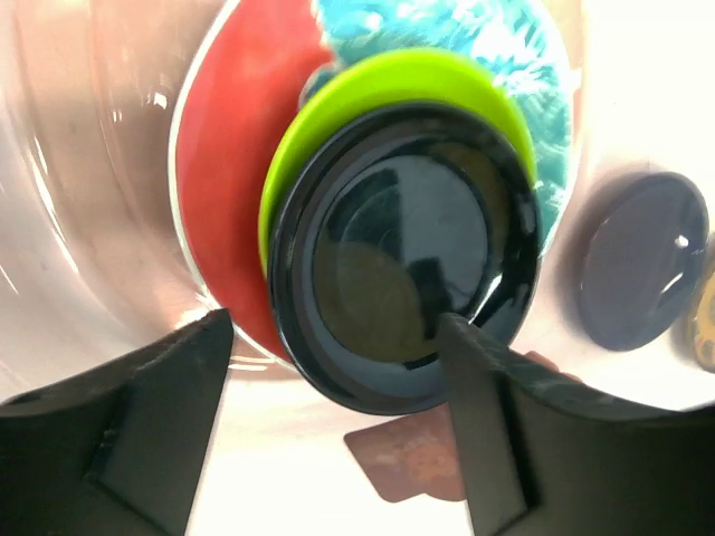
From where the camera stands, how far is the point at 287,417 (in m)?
0.282

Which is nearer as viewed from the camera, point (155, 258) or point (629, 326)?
point (155, 258)

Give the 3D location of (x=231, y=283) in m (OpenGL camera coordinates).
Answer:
(-0.051, -0.005, -0.191)

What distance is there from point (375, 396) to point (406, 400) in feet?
0.058

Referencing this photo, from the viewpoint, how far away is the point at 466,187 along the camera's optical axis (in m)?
0.211

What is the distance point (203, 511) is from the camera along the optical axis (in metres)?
0.276

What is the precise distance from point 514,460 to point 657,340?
0.427 metres

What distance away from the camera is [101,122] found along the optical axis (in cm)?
20.1

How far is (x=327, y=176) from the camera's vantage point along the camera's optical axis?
0.178 meters

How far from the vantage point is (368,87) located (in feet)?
0.592

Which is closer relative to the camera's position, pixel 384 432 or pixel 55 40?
pixel 55 40

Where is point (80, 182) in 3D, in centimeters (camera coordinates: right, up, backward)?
(-12.6, 4.2, -20.5)

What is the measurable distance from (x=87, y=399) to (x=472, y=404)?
83 millimetres

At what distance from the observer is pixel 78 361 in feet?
0.739

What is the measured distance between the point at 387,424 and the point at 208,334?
0.151 meters

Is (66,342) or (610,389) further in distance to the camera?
(610,389)

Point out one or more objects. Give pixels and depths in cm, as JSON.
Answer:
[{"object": "bin", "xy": [101, 168], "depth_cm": 20.6}, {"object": "lime green plate", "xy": [385, 84], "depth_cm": 18.4}, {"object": "glossy black plate", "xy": [402, 251], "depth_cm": 20.9}]

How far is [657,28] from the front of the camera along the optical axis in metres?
0.314
